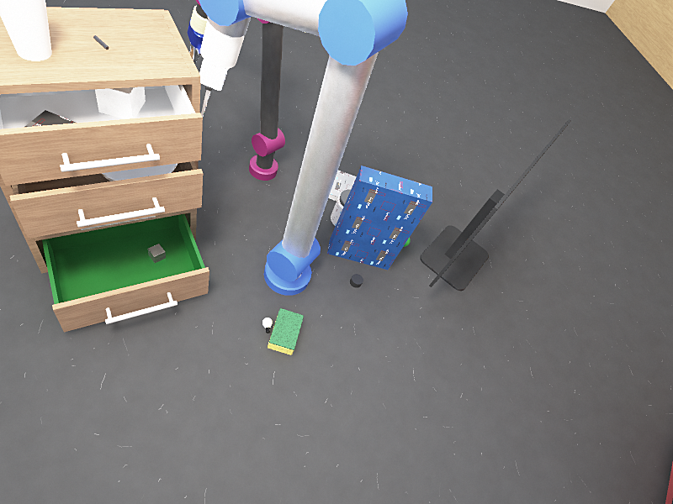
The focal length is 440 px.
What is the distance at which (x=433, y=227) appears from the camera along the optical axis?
149.1cm

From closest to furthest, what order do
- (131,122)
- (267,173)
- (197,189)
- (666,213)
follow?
(131,122) → (197,189) → (267,173) → (666,213)

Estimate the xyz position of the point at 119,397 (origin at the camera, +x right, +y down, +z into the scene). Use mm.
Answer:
(-459, 308, 938)

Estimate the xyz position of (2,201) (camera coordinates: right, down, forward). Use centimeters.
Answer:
(-84.6, -12.9, 112.7)

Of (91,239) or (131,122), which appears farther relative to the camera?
(91,239)

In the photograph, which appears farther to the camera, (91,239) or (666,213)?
(666,213)

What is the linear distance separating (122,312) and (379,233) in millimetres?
662

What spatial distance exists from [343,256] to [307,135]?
53.0 centimetres

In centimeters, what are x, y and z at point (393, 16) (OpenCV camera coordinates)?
(8.3, -34.4, 64.9)

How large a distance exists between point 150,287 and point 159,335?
0.430ft

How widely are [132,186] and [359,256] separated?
66.7 centimetres

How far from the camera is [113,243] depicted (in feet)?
3.680

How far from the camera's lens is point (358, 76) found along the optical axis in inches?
27.75

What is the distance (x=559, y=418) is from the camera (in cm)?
119.4

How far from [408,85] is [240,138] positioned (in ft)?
2.881

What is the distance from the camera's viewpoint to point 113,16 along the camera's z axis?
84.9cm

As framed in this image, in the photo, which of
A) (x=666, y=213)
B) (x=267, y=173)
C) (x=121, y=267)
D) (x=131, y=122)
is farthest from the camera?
(x=666, y=213)

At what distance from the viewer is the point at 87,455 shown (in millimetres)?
864

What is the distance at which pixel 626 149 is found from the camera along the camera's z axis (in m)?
2.164

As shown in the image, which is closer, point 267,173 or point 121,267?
point 121,267

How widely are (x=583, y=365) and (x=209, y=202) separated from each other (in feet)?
3.952

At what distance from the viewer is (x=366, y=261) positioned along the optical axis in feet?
4.304

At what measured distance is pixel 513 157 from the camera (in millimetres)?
1862
